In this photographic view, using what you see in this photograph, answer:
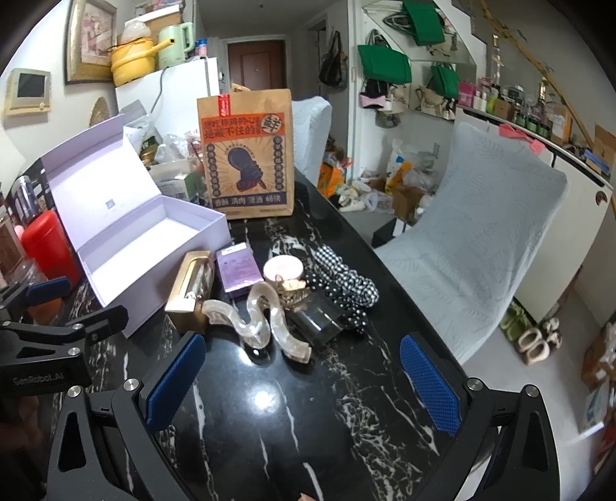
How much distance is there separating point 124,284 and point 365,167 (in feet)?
7.17

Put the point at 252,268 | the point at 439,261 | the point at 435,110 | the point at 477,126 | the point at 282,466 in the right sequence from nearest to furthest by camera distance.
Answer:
the point at 282,466, the point at 252,268, the point at 439,261, the point at 477,126, the point at 435,110

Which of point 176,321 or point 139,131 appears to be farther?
point 139,131

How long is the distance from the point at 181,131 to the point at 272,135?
2.796ft

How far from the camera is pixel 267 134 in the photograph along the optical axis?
341mm

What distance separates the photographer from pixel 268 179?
15.35 inches

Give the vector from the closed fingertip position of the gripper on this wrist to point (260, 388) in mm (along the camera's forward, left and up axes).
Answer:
(75, 43, -84)

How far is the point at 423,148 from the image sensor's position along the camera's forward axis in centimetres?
184.5

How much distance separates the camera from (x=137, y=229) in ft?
1.31

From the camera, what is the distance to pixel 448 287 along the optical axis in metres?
0.62

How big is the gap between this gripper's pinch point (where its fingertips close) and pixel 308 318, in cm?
10.1

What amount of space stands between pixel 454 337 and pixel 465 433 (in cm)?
61.2

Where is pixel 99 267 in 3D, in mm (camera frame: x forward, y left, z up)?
(337, 400, -9)

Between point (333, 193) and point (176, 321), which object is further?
point (333, 193)

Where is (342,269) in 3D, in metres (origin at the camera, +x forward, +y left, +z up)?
(0.277, -0.046, -0.007)

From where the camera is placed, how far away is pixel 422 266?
2.304 feet

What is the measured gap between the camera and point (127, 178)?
38.1cm

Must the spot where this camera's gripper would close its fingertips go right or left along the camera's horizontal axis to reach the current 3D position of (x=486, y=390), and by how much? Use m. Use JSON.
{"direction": "right", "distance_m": 0.064}

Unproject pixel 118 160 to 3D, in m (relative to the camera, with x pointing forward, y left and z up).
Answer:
(0.371, 0.411, 0.229)

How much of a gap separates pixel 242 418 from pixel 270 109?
15.94 inches

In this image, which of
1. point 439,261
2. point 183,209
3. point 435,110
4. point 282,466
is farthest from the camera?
point 435,110

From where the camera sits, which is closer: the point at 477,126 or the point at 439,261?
the point at 439,261

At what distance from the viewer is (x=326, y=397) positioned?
0.644 ft

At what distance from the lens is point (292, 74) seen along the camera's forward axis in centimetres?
283.3

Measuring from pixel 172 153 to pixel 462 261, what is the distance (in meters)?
0.89

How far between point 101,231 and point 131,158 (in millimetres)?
185

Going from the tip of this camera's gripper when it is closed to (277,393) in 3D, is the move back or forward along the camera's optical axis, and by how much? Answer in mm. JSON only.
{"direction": "forward", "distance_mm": 71}
